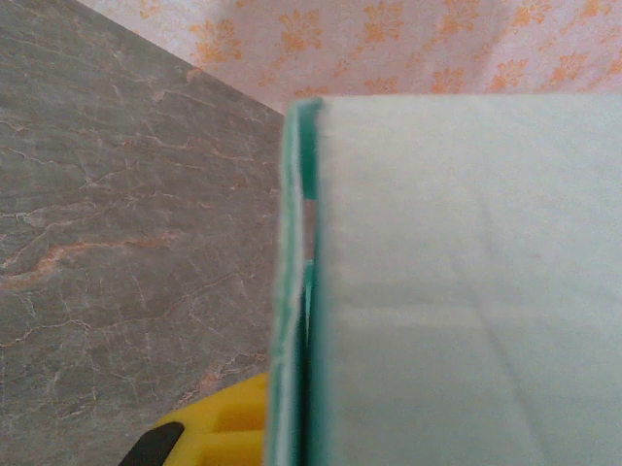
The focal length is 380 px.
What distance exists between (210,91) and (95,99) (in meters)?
0.14

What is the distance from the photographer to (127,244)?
0.25 meters

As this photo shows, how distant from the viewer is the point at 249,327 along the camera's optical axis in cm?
27.5

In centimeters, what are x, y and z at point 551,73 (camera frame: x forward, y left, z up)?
(54.4, -35.2, 23.1)

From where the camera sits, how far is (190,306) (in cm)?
25.2

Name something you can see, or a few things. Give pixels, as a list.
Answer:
- broad panel (466, 292)

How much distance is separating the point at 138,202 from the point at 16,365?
0.418 feet

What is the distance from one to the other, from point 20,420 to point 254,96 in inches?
15.82

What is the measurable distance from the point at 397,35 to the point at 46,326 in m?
0.45

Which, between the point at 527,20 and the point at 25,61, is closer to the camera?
the point at 25,61

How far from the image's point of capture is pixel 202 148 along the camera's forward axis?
352 mm

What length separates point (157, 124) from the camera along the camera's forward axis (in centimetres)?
32.9

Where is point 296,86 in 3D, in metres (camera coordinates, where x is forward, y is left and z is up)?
(0.475, 0.012, 0.183)

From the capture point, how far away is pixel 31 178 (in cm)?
22.8

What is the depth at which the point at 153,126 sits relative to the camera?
32.3 centimetres

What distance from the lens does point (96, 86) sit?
0.30 metres

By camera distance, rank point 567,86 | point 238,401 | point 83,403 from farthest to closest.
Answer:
1. point 567,86
2. point 83,403
3. point 238,401

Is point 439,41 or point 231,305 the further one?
point 439,41
